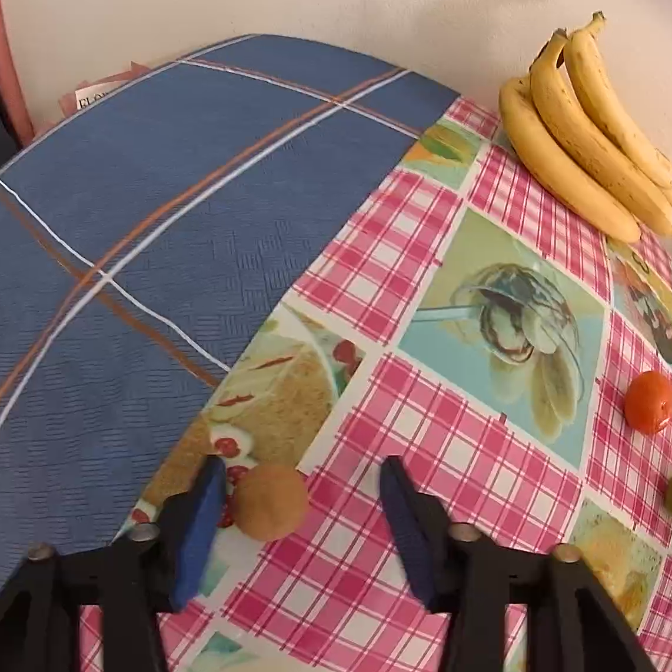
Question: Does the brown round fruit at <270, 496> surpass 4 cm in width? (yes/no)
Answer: no

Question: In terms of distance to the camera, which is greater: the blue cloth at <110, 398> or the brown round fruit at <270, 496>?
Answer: the blue cloth

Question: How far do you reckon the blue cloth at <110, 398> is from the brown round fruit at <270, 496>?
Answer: approx. 7.9 cm

